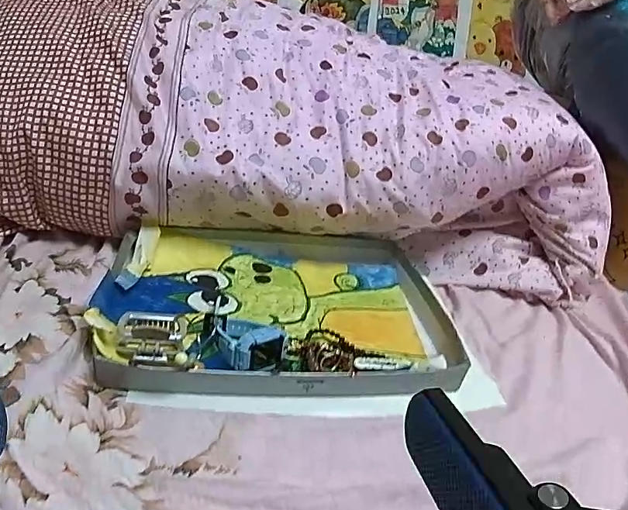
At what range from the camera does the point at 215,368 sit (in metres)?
0.40

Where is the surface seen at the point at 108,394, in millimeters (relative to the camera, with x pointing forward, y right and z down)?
(349, -163, 116)

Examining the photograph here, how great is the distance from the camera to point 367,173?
1.750ft

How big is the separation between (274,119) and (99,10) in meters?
0.28

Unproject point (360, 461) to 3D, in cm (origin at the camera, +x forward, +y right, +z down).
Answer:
(34.3, 4.2, 15.7)

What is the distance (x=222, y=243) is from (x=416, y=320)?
0.25m

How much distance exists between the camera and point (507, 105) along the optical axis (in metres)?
0.57

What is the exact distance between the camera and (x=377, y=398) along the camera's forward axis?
416 mm

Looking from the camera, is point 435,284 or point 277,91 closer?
point 277,91

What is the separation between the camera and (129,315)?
1.319 feet

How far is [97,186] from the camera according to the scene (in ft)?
1.61

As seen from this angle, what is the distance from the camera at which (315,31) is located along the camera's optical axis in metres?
0.62

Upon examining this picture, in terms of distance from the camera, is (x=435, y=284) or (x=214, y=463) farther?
(x=435, y=284)

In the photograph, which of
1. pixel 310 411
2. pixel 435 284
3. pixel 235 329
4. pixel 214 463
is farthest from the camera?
pixel 435 284

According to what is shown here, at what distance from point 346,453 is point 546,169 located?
0.44m

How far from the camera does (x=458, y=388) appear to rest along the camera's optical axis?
1.451ft

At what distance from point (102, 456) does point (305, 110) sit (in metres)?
0.43

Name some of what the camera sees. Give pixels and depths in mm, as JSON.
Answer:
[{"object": "tray", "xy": [276, 381], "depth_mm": 381}, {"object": "bed", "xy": [120, 509], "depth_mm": 254}]
